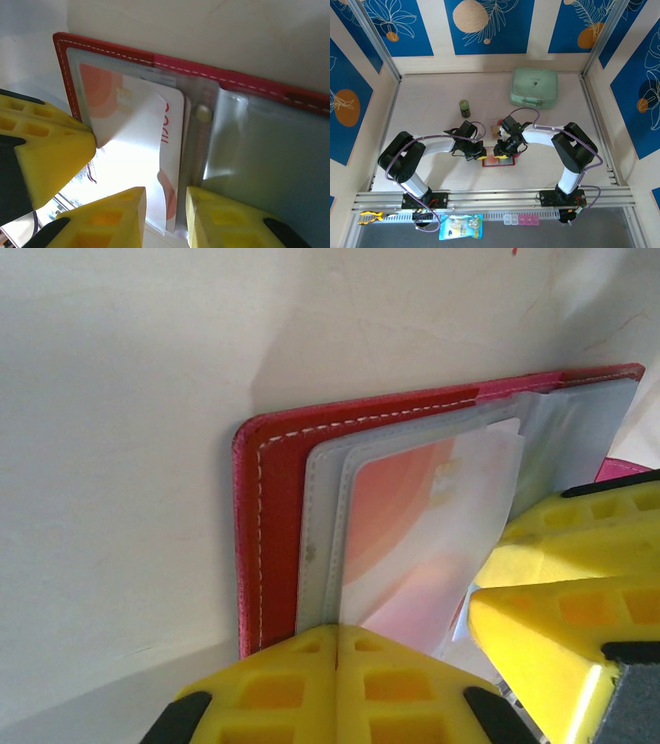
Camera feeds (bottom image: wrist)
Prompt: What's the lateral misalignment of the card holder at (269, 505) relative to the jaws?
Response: Left 1.1 cm

